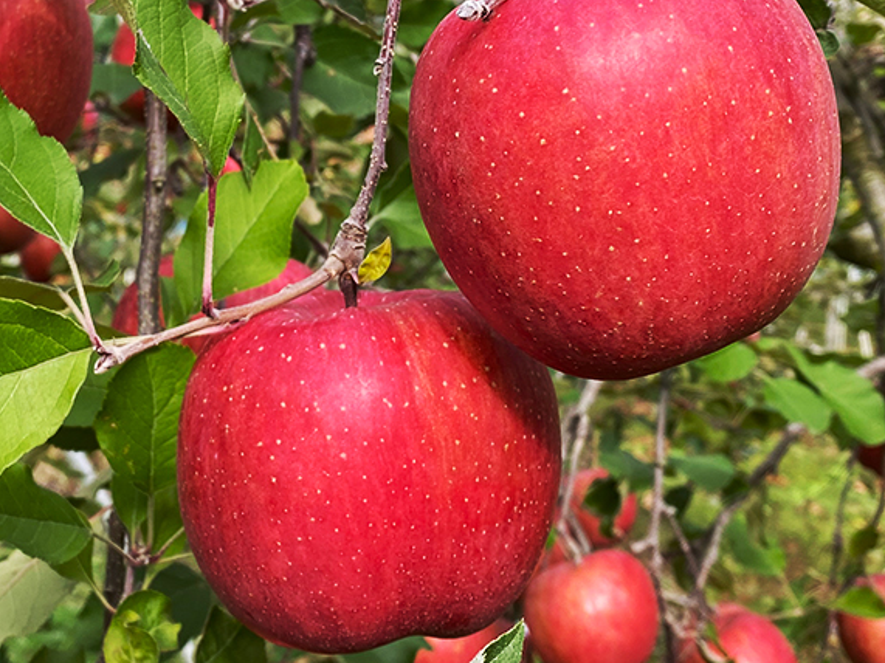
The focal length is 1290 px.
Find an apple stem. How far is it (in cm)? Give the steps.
Position in the image: (208, 247)
Opposite edges: (208, 169), (210, 318)
Span in the image = sqrt((210 - 208)^2 + (318 - 169)^2) = 149 px
Actual span: about 3.3 cm
Distance = focal length * actual span / span in the image = 1290 * 3.3 / 149 = 28.6 cm
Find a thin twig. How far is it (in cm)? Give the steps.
Position in the image: (743, 498)
Opposite edges: (695, 586), (795, 423)
Span in the image = sqrt((795 - 695)^2 + (586 - 423)^2) = 191 px
Actual span: about 8.2 cm
Distance = focal length * actual span / span in the image = 1290 * 8.2 / 191 = 55.4 cm
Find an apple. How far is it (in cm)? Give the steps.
Position in the image: (630, 161)
Opposite edges: (444, 261), (822, 56)
Span in the image = sqrt((822 - 444)^2 + (261 - 56)^2) = 430 px
Actual span: about 8.5 cm
Distance = focal length * actual span / span in the image = 1290 * 8.5 / 430 = 25.5 cm
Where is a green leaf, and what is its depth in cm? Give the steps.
Position in the image: (242, 233)
Opposite edges: (182, 302), (298, 166)
Span in the image = sqrt((298 - 182)^2 + (302 - 166)^2) = 179 px
Actual span: about 4.4 cm
Distance = focal length * actual span / span in the image = 1290 * 4.4 / 179 = 31.7 cm
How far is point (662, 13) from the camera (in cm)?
24.9
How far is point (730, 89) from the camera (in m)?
0.25
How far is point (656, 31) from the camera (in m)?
0.25
